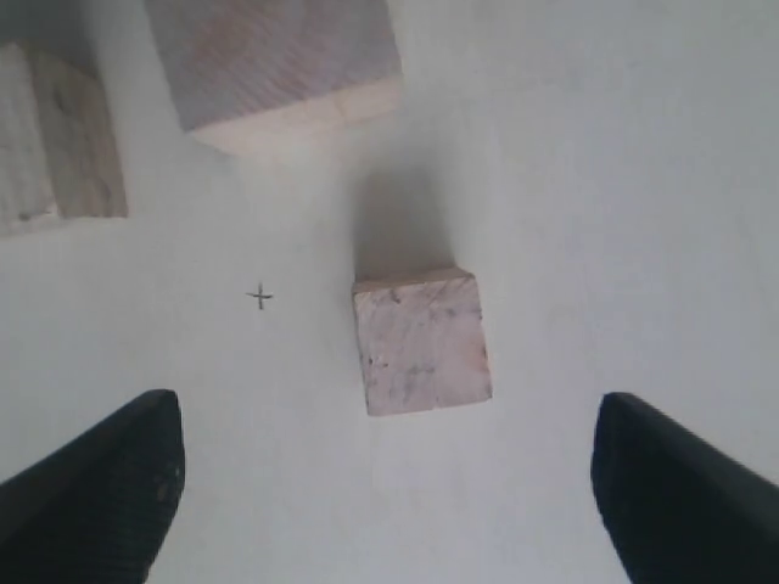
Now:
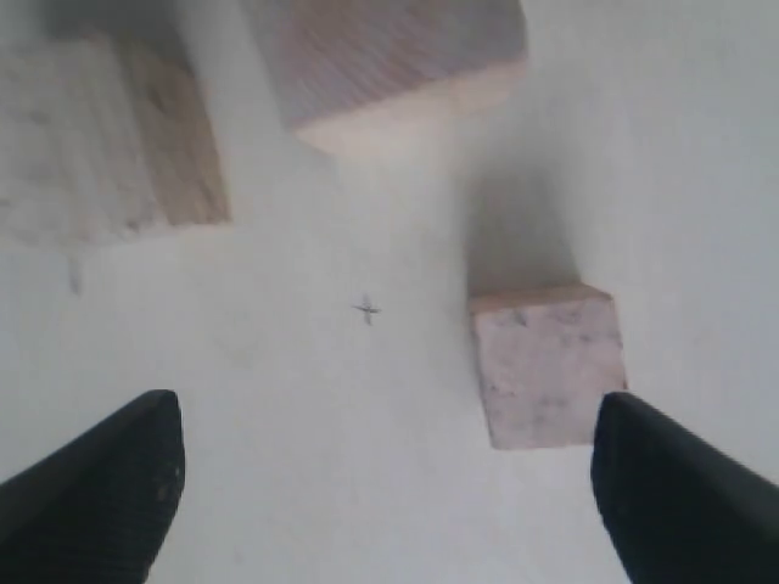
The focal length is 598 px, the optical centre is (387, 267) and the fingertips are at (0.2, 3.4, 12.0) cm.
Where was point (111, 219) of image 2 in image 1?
[6, 213]
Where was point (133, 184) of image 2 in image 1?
[30, 180]
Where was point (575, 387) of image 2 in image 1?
[441, 356]
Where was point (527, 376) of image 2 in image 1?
[400, 348]
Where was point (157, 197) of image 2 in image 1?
[54, 192]
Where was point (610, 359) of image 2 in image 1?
[472, 330]
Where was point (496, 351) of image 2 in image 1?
[372, 327]
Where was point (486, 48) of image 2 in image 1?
[364, 67]
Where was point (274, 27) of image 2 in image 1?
[176, 42]
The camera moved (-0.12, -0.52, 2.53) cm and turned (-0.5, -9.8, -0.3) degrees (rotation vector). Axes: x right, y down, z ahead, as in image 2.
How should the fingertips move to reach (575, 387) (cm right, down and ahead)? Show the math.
Match in image 1: (441, 356)
Lens distortion: small
With the camera's turn undone = (441, 356) rotated by (0.5, 9.8, 0.3) degrees = (546, 354)
Shift in y = 354 - 387 = -33 px
Pixels from centre = 354 - 267 = 87 px
Depth = (focal length · move down - pixels from centre · move ahead) / shift = (598 · (-0.52) - 87 · 2.53) / (-33) = (-310.96 - 220.11) / (-33) = -531.07 / (-33) = 16.1 cm
Right of the camera = (x - centre x) · depth / focal length = (575 - 387) · 16.1 / 598 = 5.1 cm
Down from the camera = (y - centre y) · depth / focal length = (387 - 267) · 16.1 / 598 = 3.2 cm
Offset = (right, down, depth) - fingertips = (5.1, 3.2, 16.1) - (0.2, 3.4, 12.0) = (4.9, -0.2, 4.1) cm
Would closing now pinch that exact spot? no
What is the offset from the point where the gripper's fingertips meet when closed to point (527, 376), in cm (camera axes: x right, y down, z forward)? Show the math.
Match in image 1: (400, 348)
Lens distortion: small
With the camera's turn undone = (400, 348) rotated by (0.5, 9.8, 0.3) degrees = (503, 344)
Shift in y = 344 - 376 = -32 px
Pixels from centre = 344 - 267 = 77 px
Depth = (focal length · move down - pixels from centre · move ahead) / shift = (598 · (-0.52) - 77 · 2.53) / (-32) = (-310.96 - 194.81) / (-32) = -505.77 / (-32) = 15.8 cm
Right of the camera = (x - centre x) · depth / focal length = (527 - 387) · 15.8 / 598 = 3.7 cm
Down from the camera = (y - centre y) · depth / focal length = (376 - 267) · 15.8 / 598 = 2.9 cm
Offset = (right, down, depth) - fingertips = (3.7, 2.9, 15.8) - (0.2, 3.4, 12.0) = (3.5, -0.5, 3.8) cm
Would closing now pinch that exact spot? no
